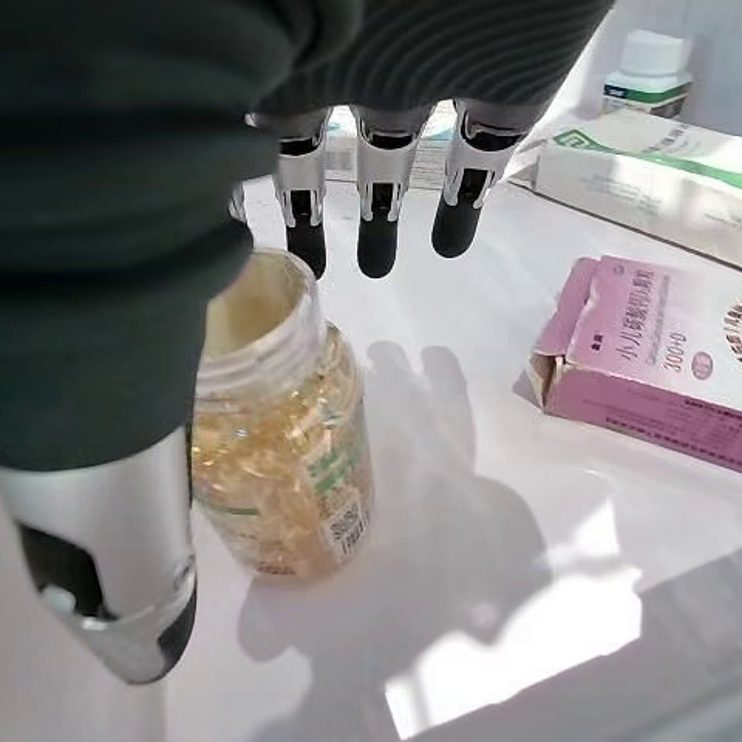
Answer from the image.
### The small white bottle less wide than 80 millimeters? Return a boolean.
true

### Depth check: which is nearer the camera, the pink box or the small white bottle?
the pink box

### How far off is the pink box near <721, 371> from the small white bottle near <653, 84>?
roughly 246 millimeters

